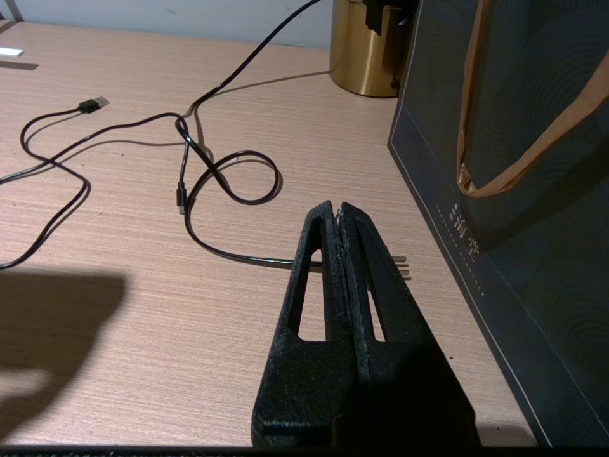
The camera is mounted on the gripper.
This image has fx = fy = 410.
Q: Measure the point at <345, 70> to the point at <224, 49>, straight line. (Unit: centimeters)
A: 19.5 centimeters
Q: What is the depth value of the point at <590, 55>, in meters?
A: 0.190 meters
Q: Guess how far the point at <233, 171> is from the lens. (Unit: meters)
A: 0.422 meters
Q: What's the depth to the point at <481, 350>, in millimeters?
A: 307 millimeters
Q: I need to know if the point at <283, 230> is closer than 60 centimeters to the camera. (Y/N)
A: Y
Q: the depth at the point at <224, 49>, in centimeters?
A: 59.7 centimeters
